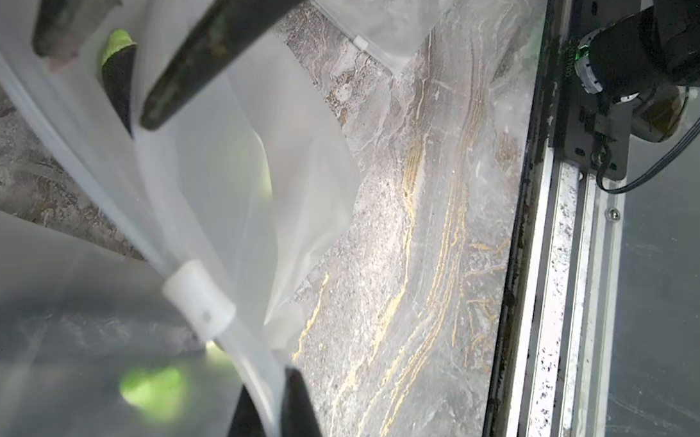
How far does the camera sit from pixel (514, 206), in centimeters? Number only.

41.0

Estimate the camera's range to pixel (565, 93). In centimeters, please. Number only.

43.3

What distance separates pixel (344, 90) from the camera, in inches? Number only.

13.8

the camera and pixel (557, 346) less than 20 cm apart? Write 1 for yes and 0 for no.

0

